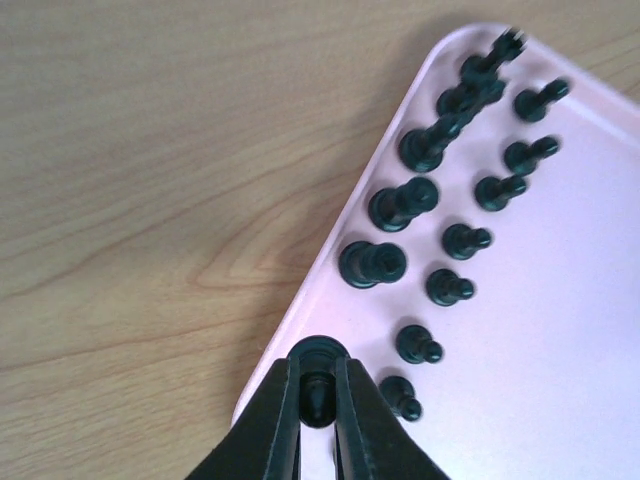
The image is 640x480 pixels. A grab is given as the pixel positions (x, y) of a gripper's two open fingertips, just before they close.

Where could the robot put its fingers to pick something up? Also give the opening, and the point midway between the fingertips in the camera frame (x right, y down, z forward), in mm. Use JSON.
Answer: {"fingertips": [[471, 158], [510, 230]], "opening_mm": 35, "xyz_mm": [75, -20, 167]}

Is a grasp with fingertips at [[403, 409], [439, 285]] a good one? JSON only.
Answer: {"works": false, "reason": "blocked"}

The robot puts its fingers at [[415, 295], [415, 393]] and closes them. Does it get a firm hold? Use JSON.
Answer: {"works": false, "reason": "blocked"}

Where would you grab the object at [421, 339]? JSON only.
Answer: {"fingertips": [[377, 337], [452, 353]]}

